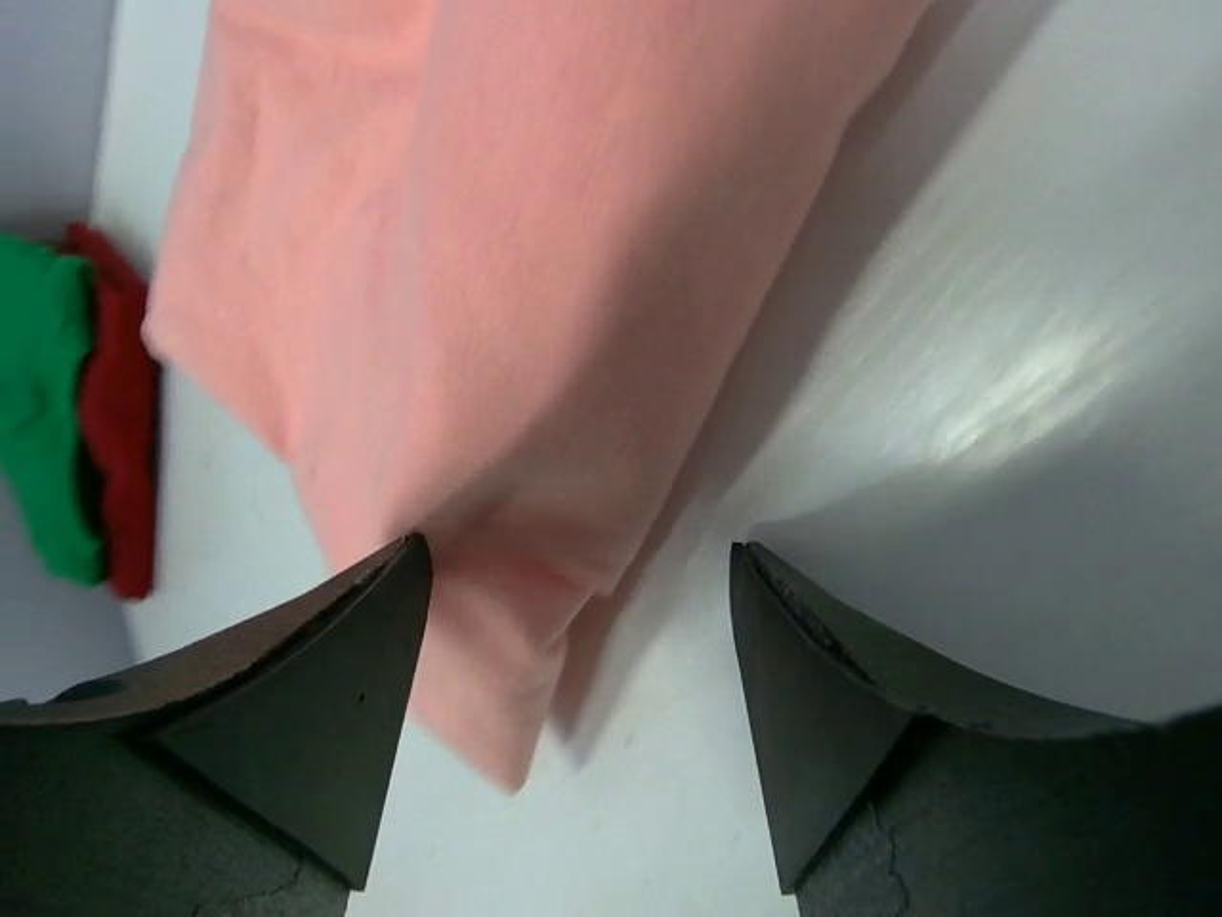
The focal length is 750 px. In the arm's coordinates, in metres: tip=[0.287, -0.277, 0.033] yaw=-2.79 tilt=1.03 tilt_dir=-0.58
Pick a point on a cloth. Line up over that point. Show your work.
Cloth: pixel (44, 287)
Spot straight below the gripper: (592, 549)
Offset right in the picture ≈ -0.422 m
Offset up in the picture ≈ 0.080 m
Picture right, in the arm's axes = (cos(yaw), sin(yaw)) = (cos(-2.79), sin(-2.79)) = (-0.939, -0.344)
Picture up, in the arm's axes = (-sin(yaw), cos(yaw)) = (0.344, -0.939)
Move = offset right × picture right + offset up × picture up = -0.422 × (-0.939, -0.344) + 0.080 × (0.344, -0.939) = (0.424, 0.070) m
New position = tip + move = (0.287, -0.277) + (0.424, 0.070) = (0.711, -0.207) m
Distance to move = √(0.424² + 0.070²) = 0.430 m
Lined up before moving (within 0.02 m)? 0.430 ≥ 0.02, so no
